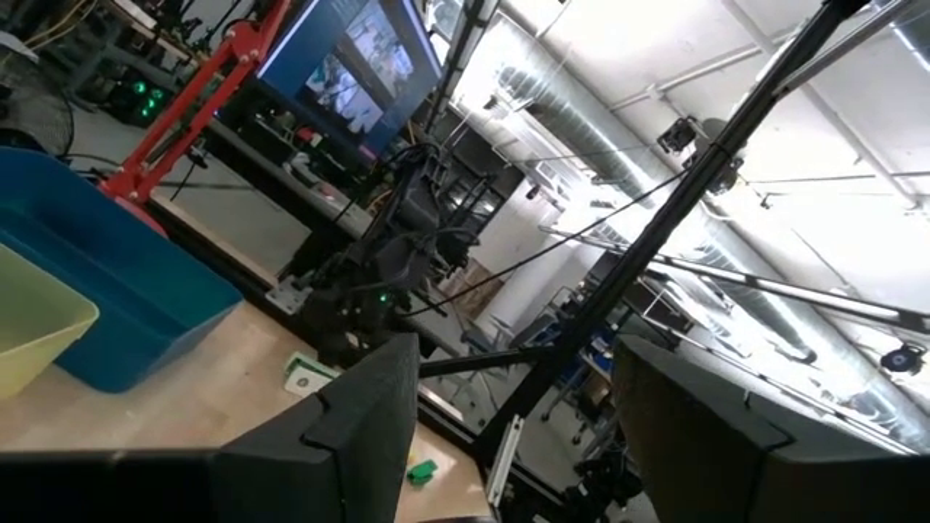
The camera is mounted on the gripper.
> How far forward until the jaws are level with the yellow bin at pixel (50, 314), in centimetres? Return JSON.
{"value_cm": 20.5}
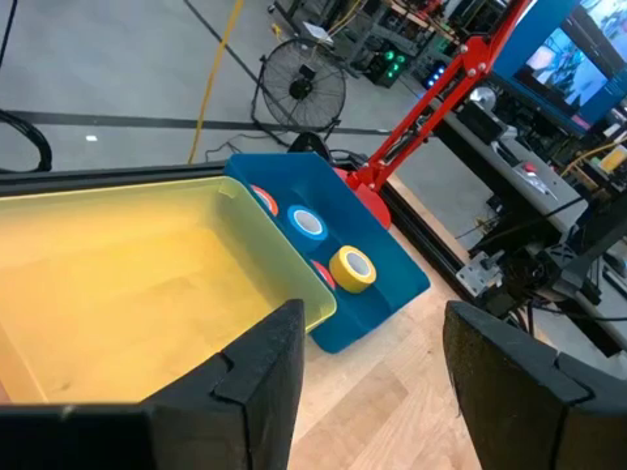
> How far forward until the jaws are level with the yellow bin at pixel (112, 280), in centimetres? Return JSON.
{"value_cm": 23.3}
